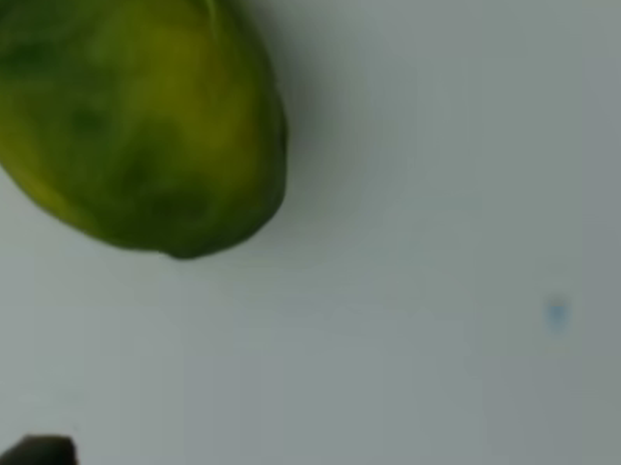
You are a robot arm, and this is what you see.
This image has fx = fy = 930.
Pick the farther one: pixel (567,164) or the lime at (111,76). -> That's pixel (567,164).
